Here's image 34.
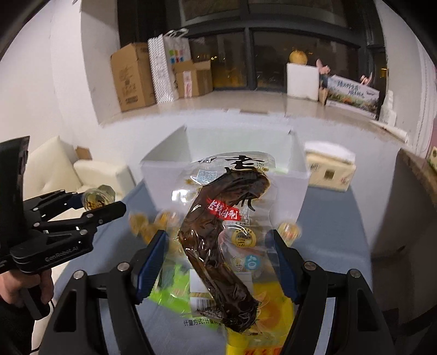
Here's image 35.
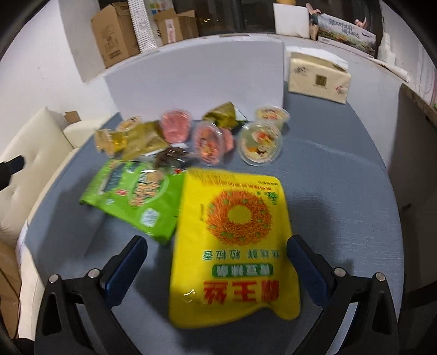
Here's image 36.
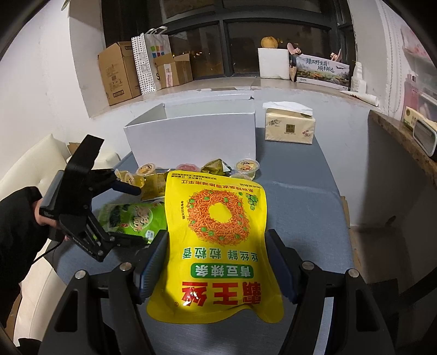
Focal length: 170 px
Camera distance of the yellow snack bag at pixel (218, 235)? 0.105 meters
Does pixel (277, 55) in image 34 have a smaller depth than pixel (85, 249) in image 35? No
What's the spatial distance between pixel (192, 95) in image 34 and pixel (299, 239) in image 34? 0.838 meters
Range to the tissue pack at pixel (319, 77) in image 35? 0.226 meters
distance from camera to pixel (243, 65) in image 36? 0.860 meters
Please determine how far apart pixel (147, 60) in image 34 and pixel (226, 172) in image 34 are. 0.921 meters
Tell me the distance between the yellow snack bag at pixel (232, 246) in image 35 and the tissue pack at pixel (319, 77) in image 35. 0.344 meters
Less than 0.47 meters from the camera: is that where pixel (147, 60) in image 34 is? No
